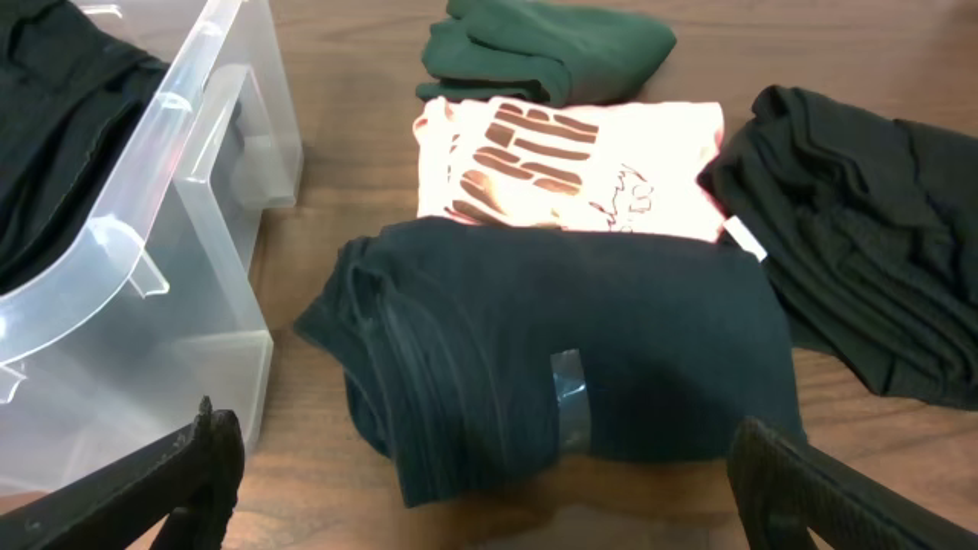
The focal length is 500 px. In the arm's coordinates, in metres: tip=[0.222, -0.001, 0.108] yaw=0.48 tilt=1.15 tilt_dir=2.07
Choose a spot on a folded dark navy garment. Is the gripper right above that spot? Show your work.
Folded dark navy garment: pixel (581, 352)
Going straight down, the gripper lands: below the picture
Error right in the picture ≈ 0.035 m
Error up in the picture ≈ 0.073 m
Picture right, in the arm's axes = (cos(yaw), sin(yaw)) = (cos(0.48), sin(0.48)) = (0.887, 0.462)
Picture up, in the arm's axes = (-sin(yaw), cos(yaw)) = (-0.462, 0.887)
Move = error right × picture right + error up × picture up = 0.035 × (0.887, 0.462) + 0.073 × (-0.462, 0.887) = (-0.003, 0.081) m
Target = tip + move = (0.222, -0.001) + (-0.003, 0.081) = (0.219, 0.080) m
Length of the move = √((-0.003)² + 0.081²) = 0.081 m
Lined up (within 0.02 m)? 0.081 ≥ 0.02, so no
